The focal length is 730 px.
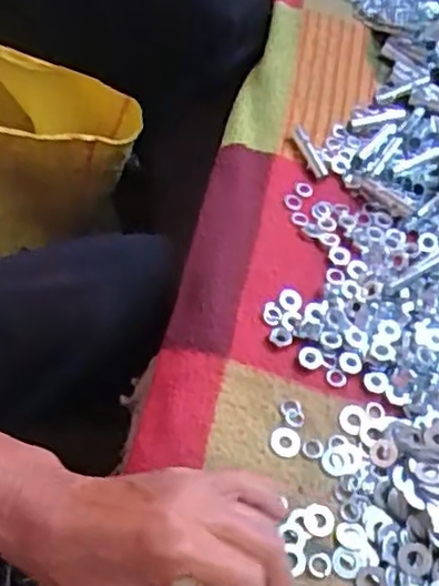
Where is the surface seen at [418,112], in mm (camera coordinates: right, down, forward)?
(151, -136, 583)

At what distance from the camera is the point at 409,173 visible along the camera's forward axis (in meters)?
0.54

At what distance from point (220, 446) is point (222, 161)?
0.724ft

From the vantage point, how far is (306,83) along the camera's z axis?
58.3 cm

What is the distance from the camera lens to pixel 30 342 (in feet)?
1.65

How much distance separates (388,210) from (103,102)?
24.9 centimetres

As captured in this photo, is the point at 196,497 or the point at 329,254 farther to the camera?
the point at 329,254

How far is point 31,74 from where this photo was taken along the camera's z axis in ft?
1.98

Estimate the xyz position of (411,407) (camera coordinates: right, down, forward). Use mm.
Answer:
(113, 68, 436)

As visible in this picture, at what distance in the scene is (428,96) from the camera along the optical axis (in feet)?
1.94

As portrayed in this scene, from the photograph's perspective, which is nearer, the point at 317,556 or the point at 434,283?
the point at 317,556

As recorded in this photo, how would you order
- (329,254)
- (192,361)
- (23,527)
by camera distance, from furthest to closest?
(329,254), (192,361), (23,527)

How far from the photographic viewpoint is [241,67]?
0.61m

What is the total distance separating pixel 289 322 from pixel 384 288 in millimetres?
67

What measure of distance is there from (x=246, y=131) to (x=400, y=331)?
0.628 feet

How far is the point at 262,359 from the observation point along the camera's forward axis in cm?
44.8

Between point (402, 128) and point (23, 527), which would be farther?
point (402, 128)

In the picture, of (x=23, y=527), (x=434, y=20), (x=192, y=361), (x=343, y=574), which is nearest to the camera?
(x=23, y=527)

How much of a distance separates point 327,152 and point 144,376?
214 mm

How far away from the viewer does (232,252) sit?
48.7 centimetres

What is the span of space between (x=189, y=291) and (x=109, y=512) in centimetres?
19.2

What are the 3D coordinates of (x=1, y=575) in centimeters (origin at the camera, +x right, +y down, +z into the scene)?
(-22.1, 28.6, 70.6)

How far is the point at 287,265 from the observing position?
19.08 inches
